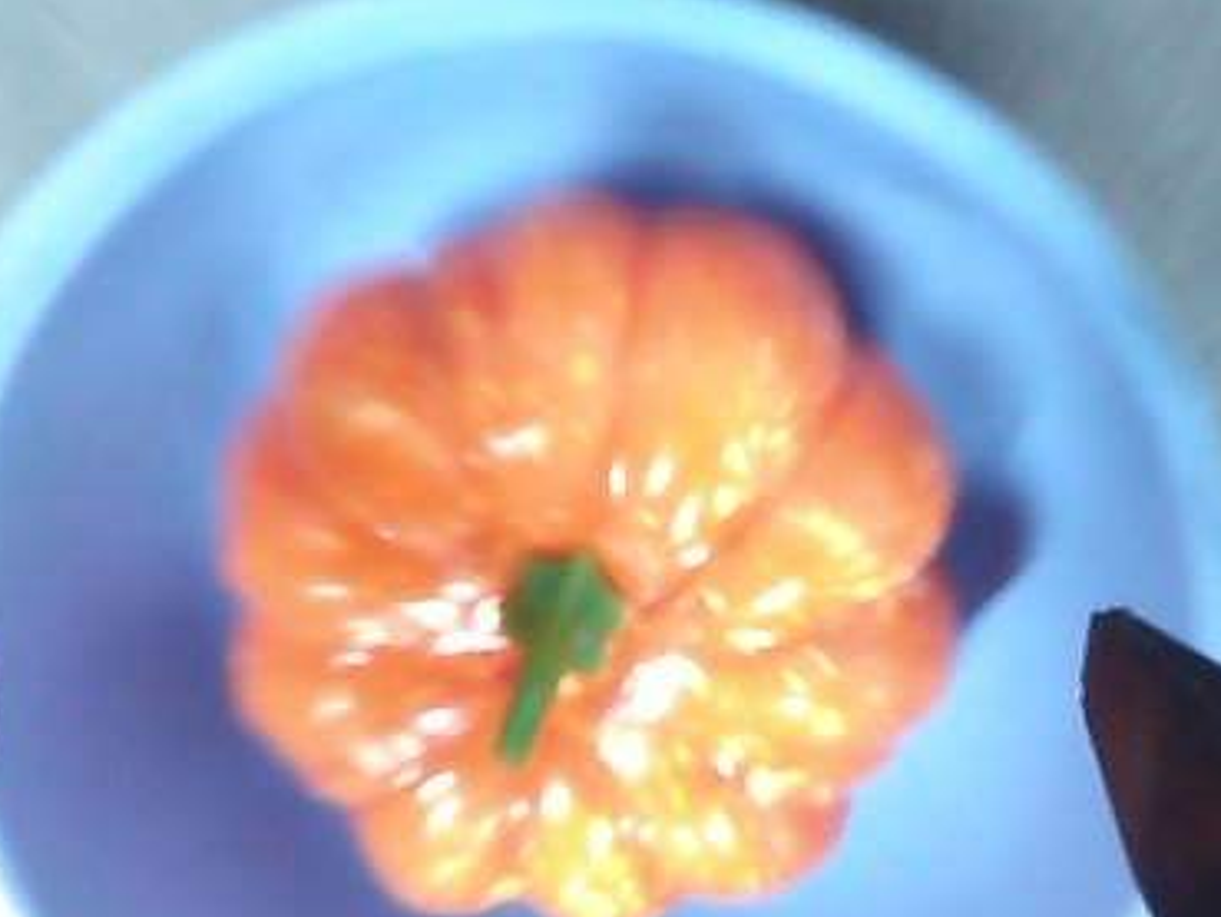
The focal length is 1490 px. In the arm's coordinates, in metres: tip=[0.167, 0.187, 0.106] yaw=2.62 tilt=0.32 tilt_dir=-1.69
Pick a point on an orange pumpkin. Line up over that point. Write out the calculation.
Orange pumpkin: at (590, 511)
Spot straight below the gripper: (573, 582)
Error right in the picture ≈ 0.001 m
Error up in the picture ≈ 0.008 m
Picture right, in the arm's axes = (cos(yaw), sin(yaw)) = (cos(2.62), sin(2.62)) = (-0.867, 0.498)
Picture up, in the arm's axes = (-sin(yaw), cos(yaw)) = (-0.498, -0.867)
Move = error right * picture right + error up * picture up = 0.001 * (-0.867, 0.498) + 0.008 * (-0.498, -0.867) = (-0.005, -0.006) m
Goal = tip + move = (0.167, 0.187) + (-0.005, -0.006) = (0.162, 0.181) m
Distance to move = sqrt((-0.005)^2 + (-0.006)^2) = 0.008 m
Lined up already (within 0.02 m)? 0.008 < 0.02, so yes
